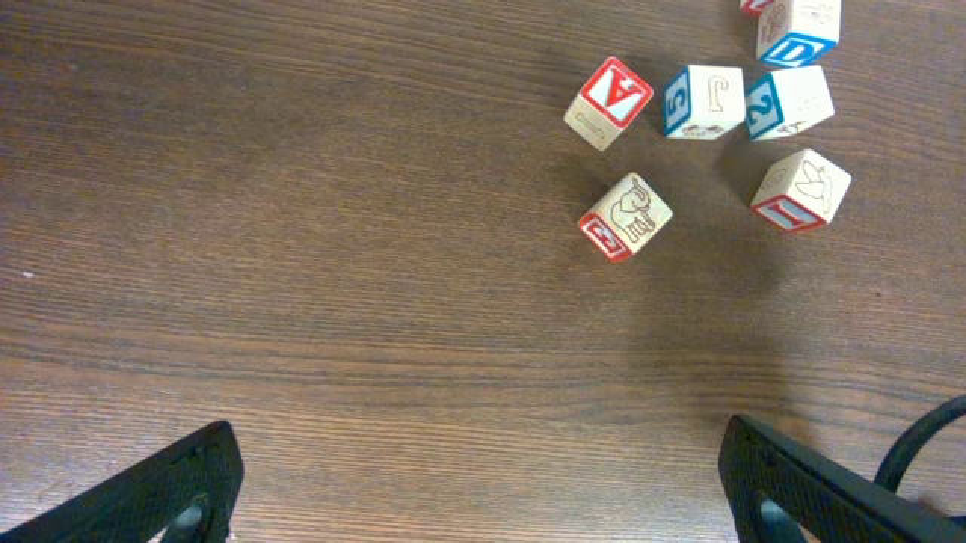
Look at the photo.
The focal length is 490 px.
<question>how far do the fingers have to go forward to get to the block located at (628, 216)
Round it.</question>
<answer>Around 16 cm to go.</answer>
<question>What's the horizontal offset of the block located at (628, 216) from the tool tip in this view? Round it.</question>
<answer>Roughly 7 cm right.</answer>
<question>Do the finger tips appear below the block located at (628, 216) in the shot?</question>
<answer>Yes.</answer>
